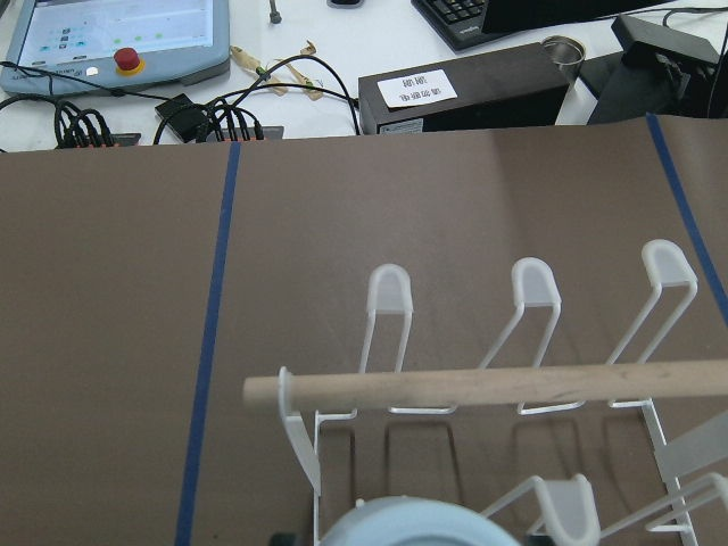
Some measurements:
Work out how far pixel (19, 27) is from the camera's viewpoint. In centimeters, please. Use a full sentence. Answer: The camera sees pixel (19, 27) at a depth of 73.1 cm.
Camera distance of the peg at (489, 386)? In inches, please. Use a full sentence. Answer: The peg at (489, 386) appears at a camera distance of 7.7 in.
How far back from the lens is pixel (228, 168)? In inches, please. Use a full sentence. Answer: The distance from the camera to pixel (228, 168) is 19.2 in.
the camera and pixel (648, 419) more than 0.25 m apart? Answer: yep
